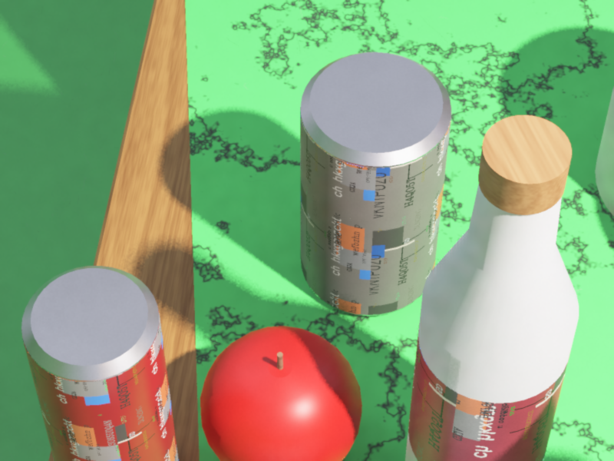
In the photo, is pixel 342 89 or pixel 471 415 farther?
pixel 342 89

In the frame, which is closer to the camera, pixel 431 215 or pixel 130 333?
pixel 130 333

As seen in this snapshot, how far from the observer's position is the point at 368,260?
2.416 ft

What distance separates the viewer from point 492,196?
0.545 meters

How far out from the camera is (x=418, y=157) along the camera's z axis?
68.5 centimetres

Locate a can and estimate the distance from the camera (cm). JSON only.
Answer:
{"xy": [371, 180], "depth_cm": 68.9}

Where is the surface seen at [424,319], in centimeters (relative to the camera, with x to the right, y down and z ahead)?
(4.5, 3.4, 61.3)

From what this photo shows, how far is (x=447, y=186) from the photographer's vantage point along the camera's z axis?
0.825 meters

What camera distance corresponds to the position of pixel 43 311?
61.9cm

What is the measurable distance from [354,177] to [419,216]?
1.81 inches

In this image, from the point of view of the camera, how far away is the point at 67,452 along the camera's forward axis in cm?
65.8

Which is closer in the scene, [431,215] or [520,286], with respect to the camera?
[520,286]

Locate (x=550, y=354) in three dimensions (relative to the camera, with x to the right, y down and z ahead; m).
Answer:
(0.091, 0.046, 0.600)

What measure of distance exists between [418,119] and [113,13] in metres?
1.094

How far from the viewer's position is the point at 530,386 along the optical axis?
610 mm

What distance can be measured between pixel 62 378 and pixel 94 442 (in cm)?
4.7

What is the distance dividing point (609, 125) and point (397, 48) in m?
0.145

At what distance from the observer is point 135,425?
641 millimetres
